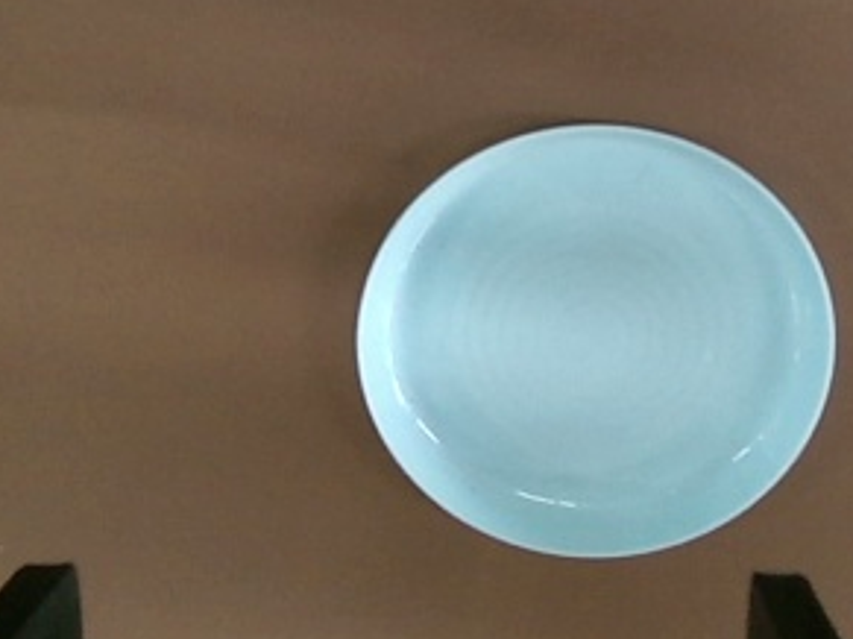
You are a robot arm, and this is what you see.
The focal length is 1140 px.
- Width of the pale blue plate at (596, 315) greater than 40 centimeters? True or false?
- false
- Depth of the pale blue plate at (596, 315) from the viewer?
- 45.5 centimeters
